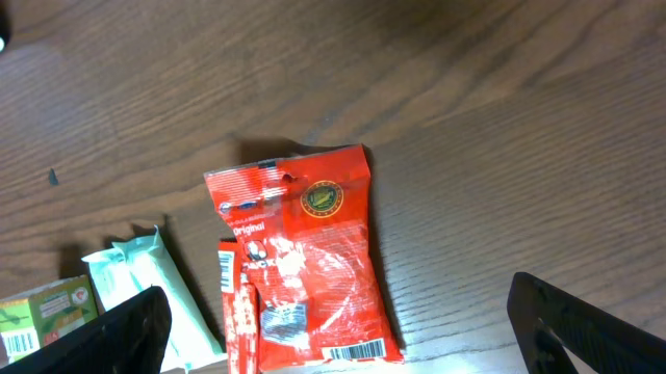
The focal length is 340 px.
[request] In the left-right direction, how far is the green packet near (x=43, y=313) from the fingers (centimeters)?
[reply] left 23.5 cm
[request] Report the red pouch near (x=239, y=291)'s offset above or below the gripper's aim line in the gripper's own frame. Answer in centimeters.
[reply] down 11.8 cm
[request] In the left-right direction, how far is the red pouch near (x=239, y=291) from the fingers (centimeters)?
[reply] left 7.3 cm
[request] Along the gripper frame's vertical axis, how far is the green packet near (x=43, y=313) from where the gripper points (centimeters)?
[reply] down 13.7 cm
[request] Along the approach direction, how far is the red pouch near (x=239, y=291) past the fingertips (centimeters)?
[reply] roughly 13.8 cm
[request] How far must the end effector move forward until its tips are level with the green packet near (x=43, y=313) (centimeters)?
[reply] roughly 13.1 cm
